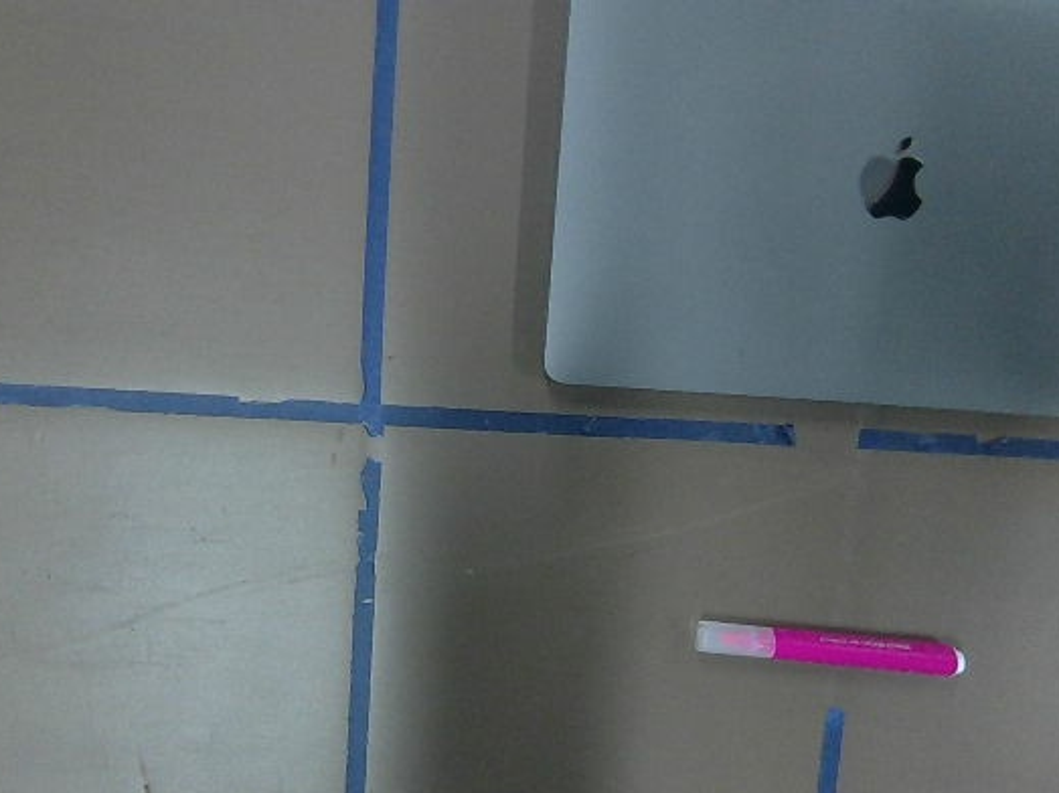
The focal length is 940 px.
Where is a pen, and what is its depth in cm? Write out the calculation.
Location: (831, 650)
Endpoints: (695, 635), (965, 660)
Size in pixels = √((965 - 695)² + (660 - 635)²) = 271 px
True size ≈ 13.5 cm
Depth = focal length × true size / size in pixels = 940 × 13.5 / 271 = 46.8 cm
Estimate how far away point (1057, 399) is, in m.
0.45
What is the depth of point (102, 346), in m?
0.44
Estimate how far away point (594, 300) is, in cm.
43.9
